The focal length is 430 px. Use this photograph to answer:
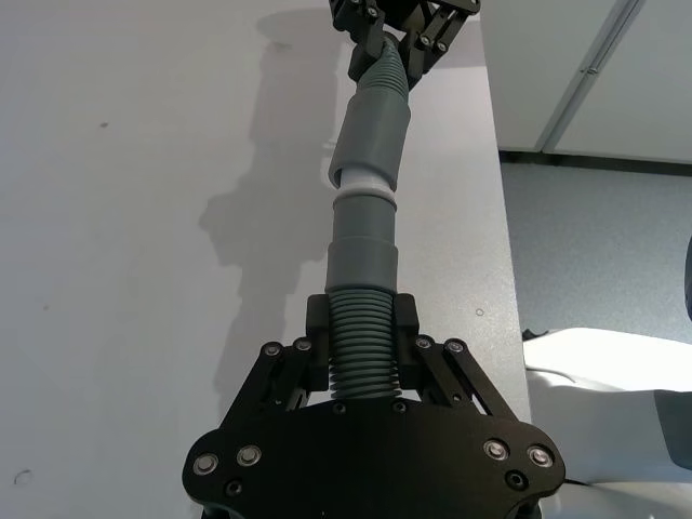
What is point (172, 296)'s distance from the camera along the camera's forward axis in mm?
247

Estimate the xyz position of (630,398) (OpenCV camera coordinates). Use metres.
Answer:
(0.399, 0.191, 0.587)

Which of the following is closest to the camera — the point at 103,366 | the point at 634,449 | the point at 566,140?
the point at 103,366

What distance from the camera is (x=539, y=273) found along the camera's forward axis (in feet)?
3.65

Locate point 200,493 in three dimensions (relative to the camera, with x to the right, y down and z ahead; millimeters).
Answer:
(-33, 54, 97)

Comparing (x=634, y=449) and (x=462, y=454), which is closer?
(x=462, y=454)

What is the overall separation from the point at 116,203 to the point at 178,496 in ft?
0.62

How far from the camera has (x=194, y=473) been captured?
102 millimetres

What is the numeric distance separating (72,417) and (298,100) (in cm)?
29.4

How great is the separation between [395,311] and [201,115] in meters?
0.27

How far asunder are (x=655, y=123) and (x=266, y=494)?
1.39 m

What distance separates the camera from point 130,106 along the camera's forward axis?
344mm

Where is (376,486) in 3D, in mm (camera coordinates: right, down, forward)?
(7, 53, 99)

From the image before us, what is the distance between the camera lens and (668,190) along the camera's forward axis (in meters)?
1.32

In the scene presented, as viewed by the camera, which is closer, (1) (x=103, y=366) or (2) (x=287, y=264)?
(1) (x=103, y=366)

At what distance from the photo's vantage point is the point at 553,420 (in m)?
0.61

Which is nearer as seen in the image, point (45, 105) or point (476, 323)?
point (476, 323)

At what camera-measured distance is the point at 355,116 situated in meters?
0.20

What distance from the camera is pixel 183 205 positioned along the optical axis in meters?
0.29

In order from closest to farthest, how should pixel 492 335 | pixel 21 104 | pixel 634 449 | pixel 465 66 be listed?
pixel 492 335
pixel 21 104
pixel 465 66
pixel 634 449

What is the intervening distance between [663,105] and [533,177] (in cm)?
35.7

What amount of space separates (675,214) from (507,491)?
153.0 centimetres

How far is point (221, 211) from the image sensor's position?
292mm
